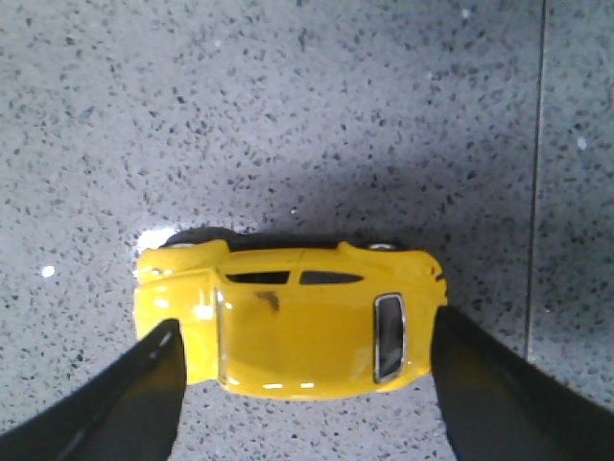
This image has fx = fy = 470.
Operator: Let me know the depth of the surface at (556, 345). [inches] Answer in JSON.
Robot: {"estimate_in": 6}
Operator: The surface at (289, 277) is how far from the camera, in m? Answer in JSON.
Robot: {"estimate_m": 0.14}
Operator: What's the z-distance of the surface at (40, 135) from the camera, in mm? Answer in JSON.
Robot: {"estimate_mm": 172}
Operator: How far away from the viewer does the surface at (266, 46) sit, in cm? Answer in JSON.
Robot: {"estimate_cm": 16}
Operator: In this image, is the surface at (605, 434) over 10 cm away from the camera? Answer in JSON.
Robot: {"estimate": false}
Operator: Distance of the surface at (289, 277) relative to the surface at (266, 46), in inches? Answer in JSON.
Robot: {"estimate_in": 3}
